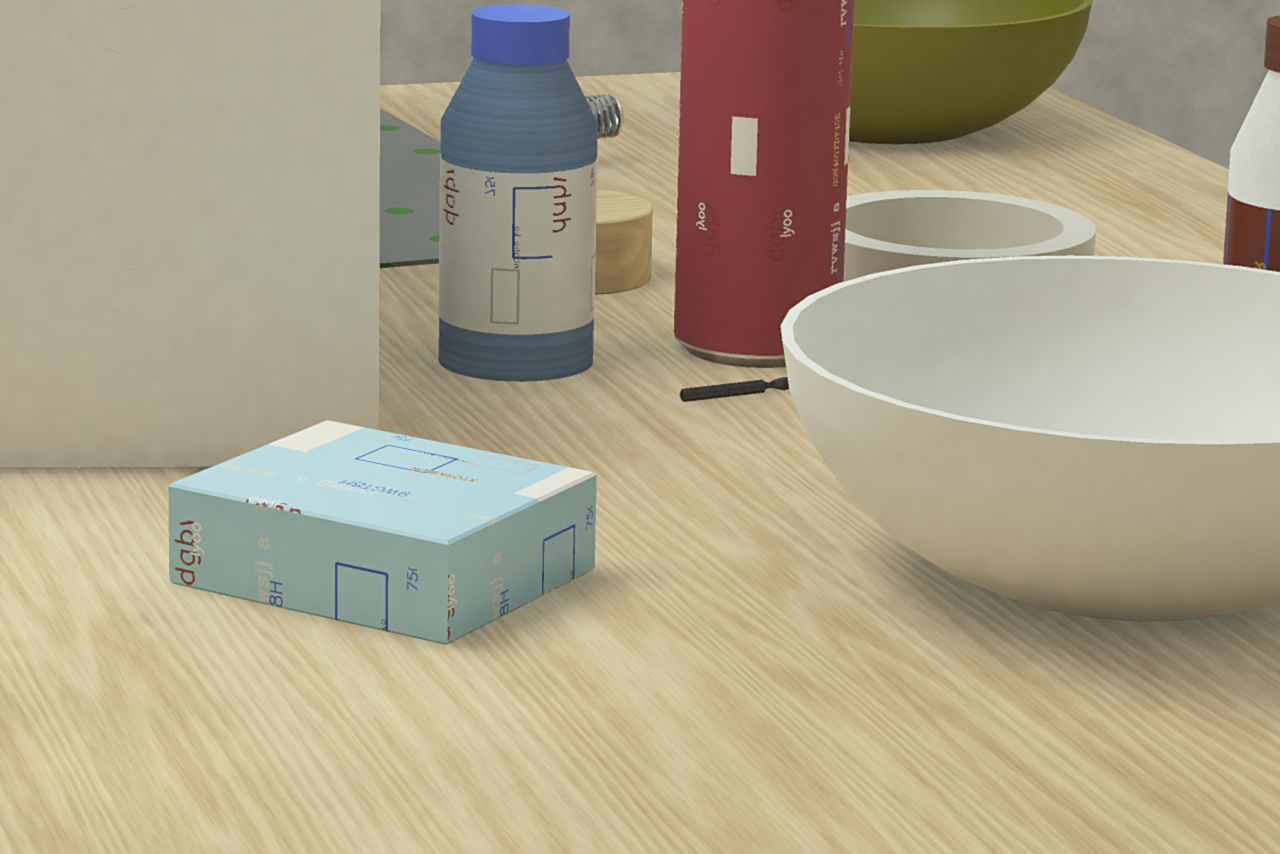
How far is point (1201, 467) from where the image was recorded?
0.920 metres

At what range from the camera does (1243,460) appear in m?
0.920

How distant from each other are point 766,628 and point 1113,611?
0.087 m

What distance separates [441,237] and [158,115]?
152 mm

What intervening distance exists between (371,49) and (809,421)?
0.561 feet

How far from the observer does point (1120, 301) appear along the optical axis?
3.586ft

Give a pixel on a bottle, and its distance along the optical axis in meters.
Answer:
(518, 204), 1.171 meters

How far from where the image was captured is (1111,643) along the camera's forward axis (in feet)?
3.177

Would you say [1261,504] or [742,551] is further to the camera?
[742,551]

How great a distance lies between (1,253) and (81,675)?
0.179 metres

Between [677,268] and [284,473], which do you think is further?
[677,268]

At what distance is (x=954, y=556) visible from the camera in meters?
0.968

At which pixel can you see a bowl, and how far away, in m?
[1061,375], 1.089 m

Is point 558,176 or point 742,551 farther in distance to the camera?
point 558,176

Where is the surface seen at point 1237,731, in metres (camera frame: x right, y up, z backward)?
(0.140, -0.072, -0.911)

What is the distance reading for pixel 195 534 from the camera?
0.987 metres

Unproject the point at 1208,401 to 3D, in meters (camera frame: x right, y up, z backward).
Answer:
(0.159, 0.007, -1.083)

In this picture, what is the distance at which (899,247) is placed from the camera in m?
1.264

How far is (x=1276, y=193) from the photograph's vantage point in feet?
3.622
